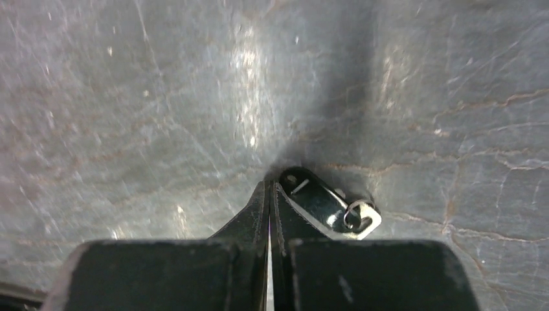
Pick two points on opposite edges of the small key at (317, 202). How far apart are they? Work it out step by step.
Actual size ≈ 5.4 cm
Edges: (281, 185), (374, 229)
Apparent size = sqrt((374 - 281)^2 + (229 - 185)^2) = 103 px
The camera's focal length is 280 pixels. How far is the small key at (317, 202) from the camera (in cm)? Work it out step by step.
Depth = focal length * actual size / apparent size = 280 * 5.4 / 103 = 14.7 cm
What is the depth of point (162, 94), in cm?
14.3
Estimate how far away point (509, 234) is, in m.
0.134
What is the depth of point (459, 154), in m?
0.123
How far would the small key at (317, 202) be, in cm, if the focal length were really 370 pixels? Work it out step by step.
Depth = focal length * actual size / apparent size = 370 * 5.4 / 103 = 19.4 cm
